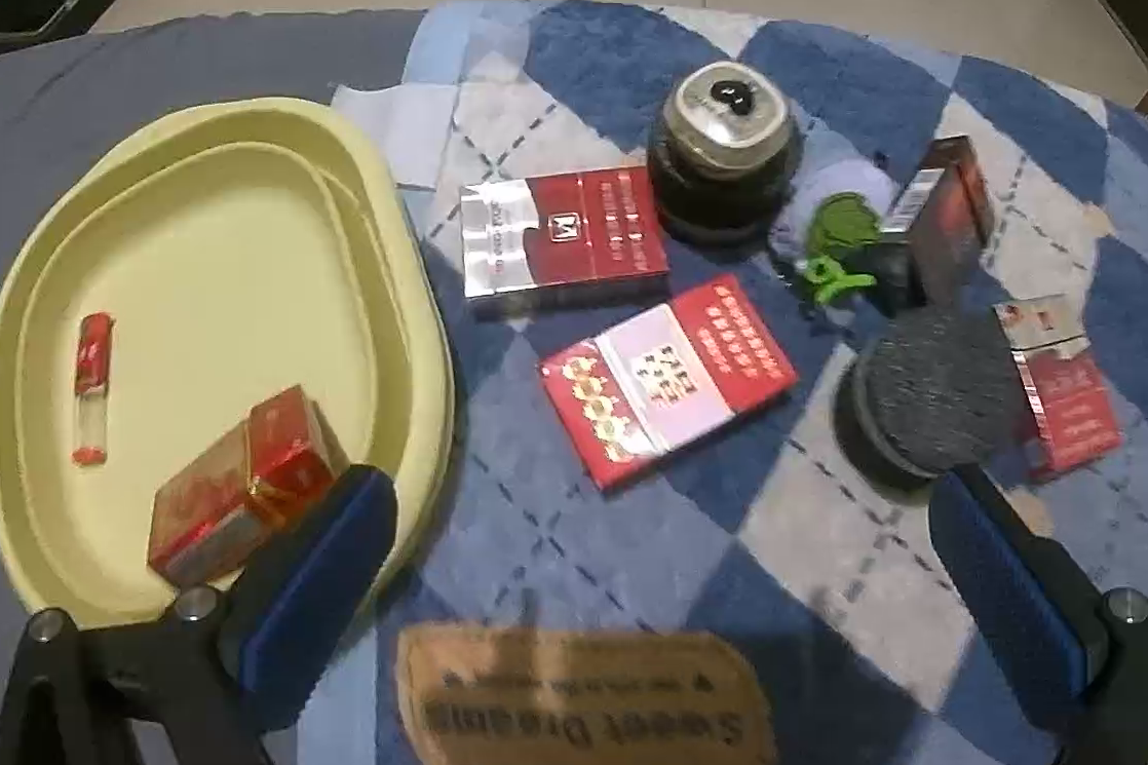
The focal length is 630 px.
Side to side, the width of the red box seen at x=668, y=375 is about 0.053 m.
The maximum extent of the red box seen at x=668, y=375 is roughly 0.088 m.
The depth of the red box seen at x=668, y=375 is 0.240 m.
